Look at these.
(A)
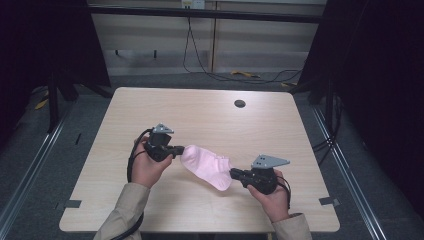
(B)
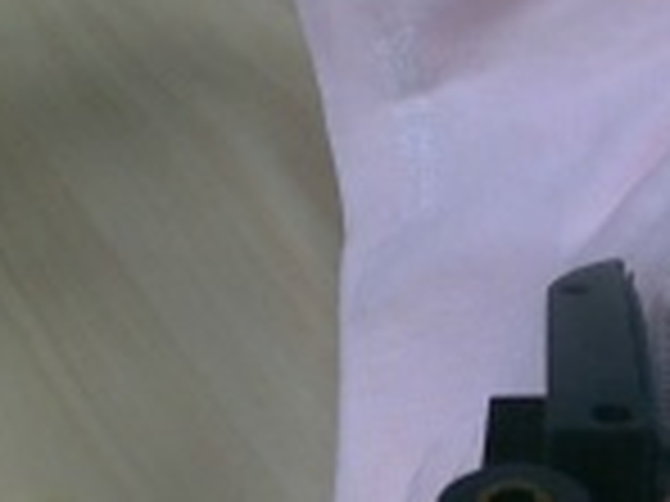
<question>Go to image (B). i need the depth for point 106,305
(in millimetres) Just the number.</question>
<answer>245</answer>
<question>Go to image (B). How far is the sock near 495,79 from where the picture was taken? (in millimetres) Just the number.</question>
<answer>193</answer>
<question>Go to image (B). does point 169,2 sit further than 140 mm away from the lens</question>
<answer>yes</answer>
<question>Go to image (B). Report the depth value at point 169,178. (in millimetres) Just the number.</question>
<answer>274</answer>
